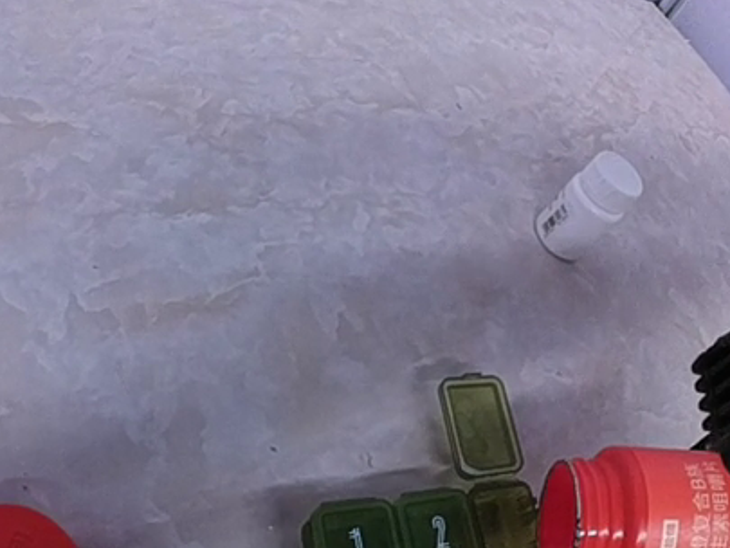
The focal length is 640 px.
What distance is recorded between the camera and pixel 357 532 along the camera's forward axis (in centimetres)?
19.0

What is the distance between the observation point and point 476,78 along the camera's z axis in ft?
1.342

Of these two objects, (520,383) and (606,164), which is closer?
(520,383)

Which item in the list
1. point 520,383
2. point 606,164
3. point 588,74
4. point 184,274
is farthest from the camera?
point 588,74

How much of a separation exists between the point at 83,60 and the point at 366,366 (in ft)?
0.711

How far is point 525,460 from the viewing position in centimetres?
25.6

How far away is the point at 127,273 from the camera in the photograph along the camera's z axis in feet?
0.797

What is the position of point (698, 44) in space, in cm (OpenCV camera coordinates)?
(42.2, -30.0, 70.3)

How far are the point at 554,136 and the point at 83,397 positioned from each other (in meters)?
0.326

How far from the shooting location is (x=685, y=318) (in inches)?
13.78

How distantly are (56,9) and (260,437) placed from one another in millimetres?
272

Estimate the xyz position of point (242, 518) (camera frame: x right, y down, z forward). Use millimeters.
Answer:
(-42, 83, 205)

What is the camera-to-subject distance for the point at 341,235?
0.954 ft

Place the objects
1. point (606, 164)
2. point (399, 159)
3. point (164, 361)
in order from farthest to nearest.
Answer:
point (399, 159) → point (606, 164) → point (164, 361)

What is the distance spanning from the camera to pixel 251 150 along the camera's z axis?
0.303m

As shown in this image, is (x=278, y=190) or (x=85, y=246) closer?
(x=85, y=246)

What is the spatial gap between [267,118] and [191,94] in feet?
0.135

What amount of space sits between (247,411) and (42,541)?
3.54 inches

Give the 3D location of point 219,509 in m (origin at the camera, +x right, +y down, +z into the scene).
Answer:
(-0.050, 0.080, 0.204)

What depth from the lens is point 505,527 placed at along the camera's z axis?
211mm

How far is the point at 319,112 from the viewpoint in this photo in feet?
1.100

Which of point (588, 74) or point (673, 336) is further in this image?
point (588, 74)

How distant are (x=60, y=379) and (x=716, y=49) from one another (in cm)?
79.0
